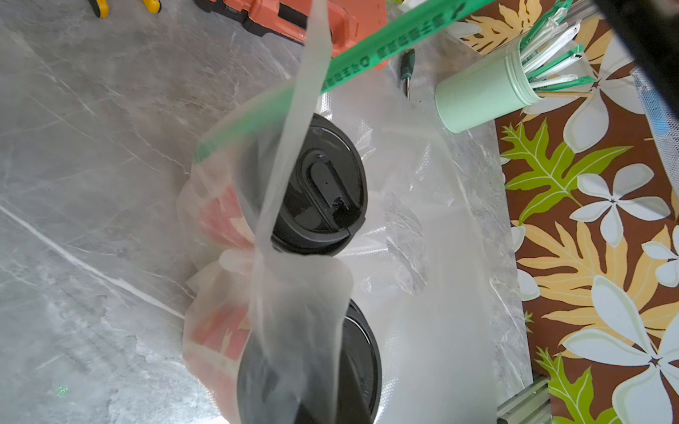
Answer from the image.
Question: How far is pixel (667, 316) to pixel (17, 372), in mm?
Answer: 880

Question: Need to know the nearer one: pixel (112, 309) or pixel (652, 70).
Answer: pixel (652, 70)

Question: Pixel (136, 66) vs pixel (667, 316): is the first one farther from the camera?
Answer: No

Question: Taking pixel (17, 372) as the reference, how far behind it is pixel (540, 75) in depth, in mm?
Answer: 311

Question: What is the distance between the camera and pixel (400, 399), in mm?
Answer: 423

